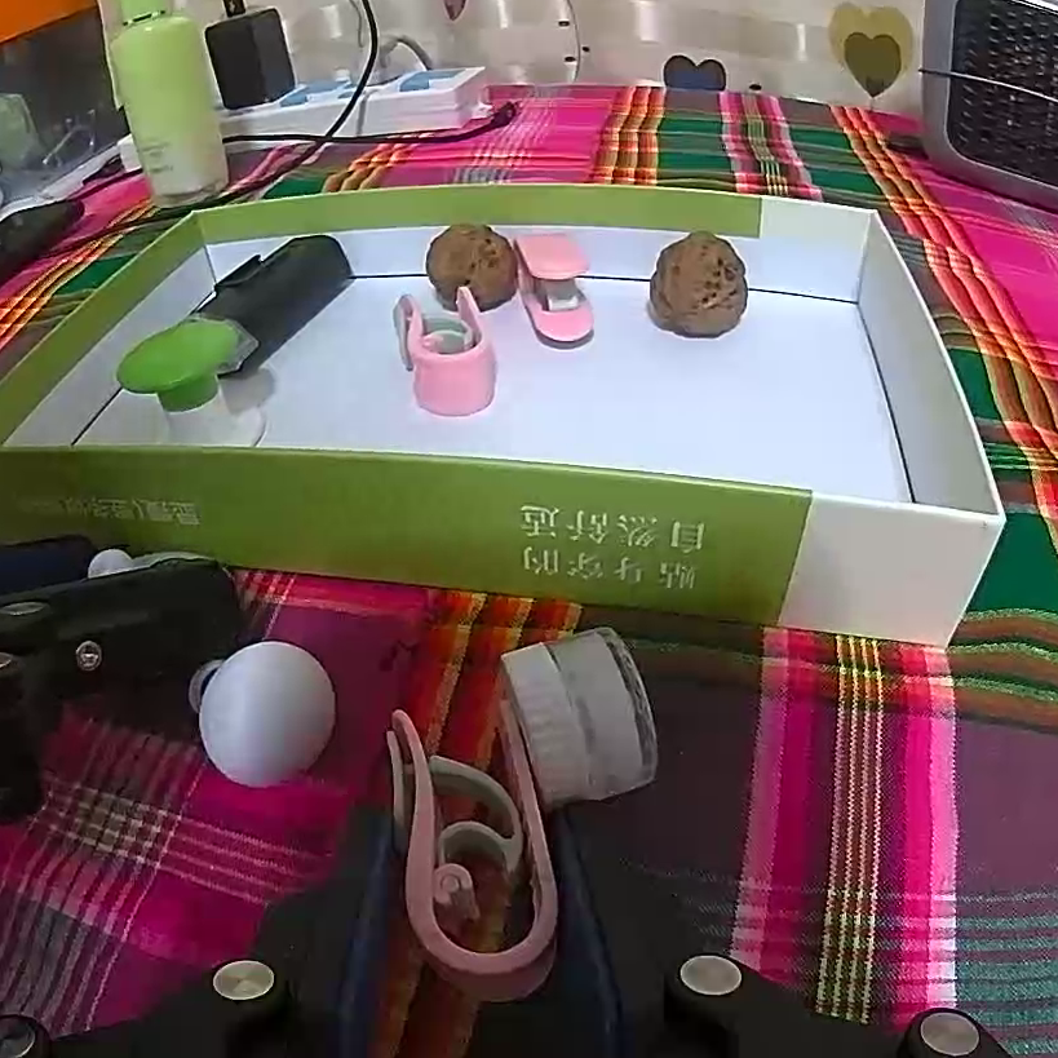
[request] Suppose someone rolled the white ball directly at the white cap located at x=581, y=718. Would it head toward the right or left of the photo?
A) right B) left
[reply] A
[request] Would panning the wrist camera slightly left bring the white ball nearer the image centre?
A) yes B) no
[reply] A
[request] With y measured upward from the image's bottom edge, which of the white cap located at x=581, y=718 or the pink clip comes first when sorting by y ascending?
A) the pink clip B) the white cap
[reply] A
